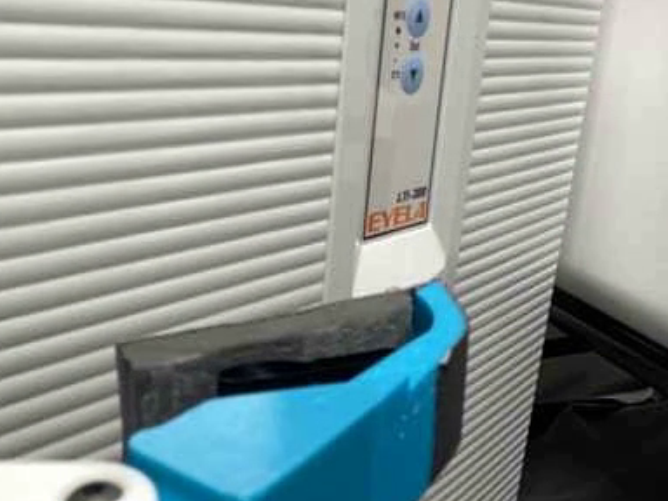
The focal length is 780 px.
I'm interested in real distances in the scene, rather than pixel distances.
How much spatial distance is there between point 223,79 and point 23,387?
0.298 feet

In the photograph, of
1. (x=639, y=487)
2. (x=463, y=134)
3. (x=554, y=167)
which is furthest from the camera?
(x=639, y=487)

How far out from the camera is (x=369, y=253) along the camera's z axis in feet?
0.90

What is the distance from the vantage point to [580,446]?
56.4 cm

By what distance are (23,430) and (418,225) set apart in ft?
0.52

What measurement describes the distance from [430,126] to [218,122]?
0.10m

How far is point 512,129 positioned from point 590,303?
0.534 ft

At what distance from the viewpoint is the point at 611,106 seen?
0.40 m

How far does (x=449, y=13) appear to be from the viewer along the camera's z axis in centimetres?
27.4

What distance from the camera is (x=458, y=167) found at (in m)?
0.30

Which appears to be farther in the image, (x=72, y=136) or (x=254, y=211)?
(x=254, y=211)

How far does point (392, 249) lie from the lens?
285 millimetres

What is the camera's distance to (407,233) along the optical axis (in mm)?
291

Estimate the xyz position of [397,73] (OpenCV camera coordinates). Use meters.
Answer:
(0.021, -0.060, 0.262)

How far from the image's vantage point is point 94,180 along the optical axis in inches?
7.33

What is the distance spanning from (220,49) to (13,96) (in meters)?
0.06

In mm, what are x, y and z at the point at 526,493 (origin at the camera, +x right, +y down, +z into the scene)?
(120, 152, 502)

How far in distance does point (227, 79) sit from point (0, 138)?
0.06 meters

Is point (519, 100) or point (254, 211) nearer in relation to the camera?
point (254, 211)

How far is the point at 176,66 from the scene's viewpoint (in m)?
0.19

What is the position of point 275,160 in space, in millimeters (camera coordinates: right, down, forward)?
(-17, -26, 227)

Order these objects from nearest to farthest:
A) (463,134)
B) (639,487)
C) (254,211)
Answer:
1. (254,211)
2. (463,134)
3. (639,487)

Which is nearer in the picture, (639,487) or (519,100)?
(519,100)
